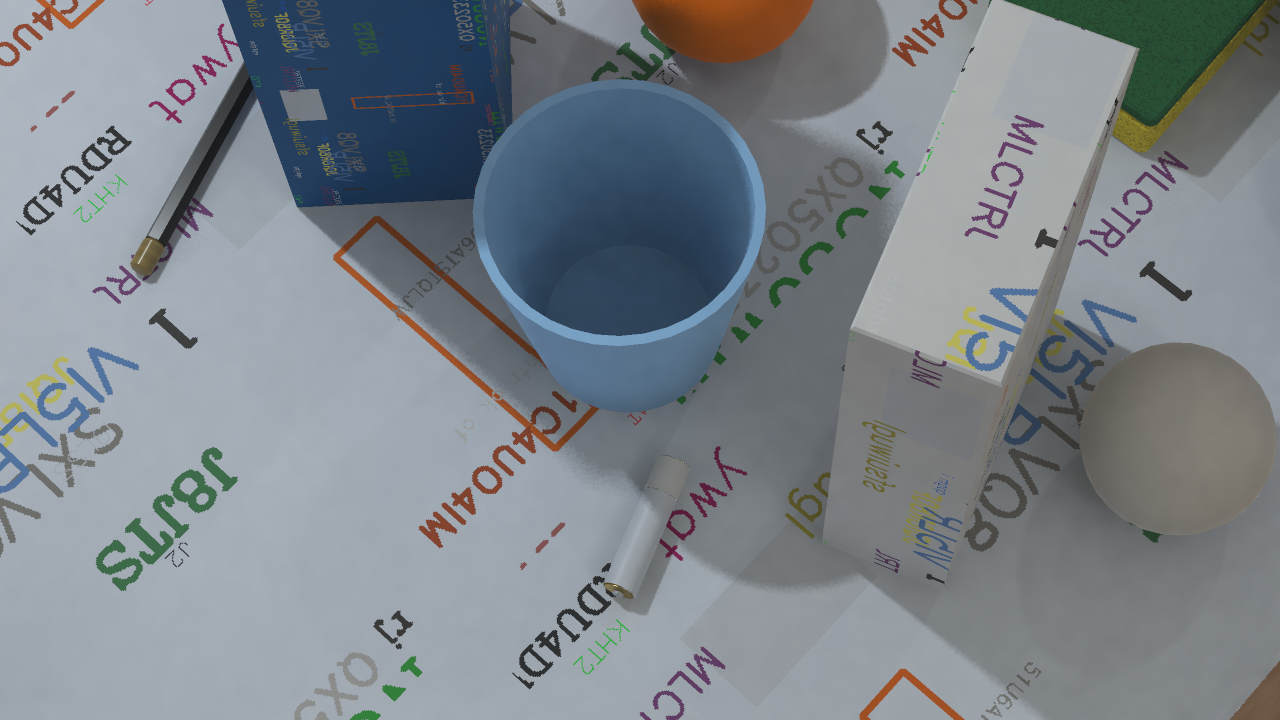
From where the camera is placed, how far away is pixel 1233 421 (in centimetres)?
72.2

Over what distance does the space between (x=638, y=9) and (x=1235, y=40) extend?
0.627ft

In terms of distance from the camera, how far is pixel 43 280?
0.808m

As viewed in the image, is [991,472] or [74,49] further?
[74,49]

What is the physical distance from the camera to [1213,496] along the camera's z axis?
2.378ft

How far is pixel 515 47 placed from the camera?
834 millimetres

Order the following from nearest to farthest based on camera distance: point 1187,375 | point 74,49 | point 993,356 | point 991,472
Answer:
point 993,356 → point 1187,375 → point 991,472 → point 74,49

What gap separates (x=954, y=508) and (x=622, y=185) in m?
0.154

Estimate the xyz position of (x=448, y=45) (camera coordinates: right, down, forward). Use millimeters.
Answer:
(-54, -89, 718)

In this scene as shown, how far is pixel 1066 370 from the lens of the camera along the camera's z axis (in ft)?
2.583

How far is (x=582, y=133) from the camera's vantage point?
74.6cm

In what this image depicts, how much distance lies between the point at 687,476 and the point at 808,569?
0.047 m

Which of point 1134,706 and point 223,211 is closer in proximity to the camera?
point 1134,706

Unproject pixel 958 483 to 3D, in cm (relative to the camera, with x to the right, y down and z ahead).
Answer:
(8.4, 3.3, 67.3)

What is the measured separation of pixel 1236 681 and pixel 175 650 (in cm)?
31.6

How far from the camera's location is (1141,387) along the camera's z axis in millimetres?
729

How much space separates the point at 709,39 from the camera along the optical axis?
2.604 feet
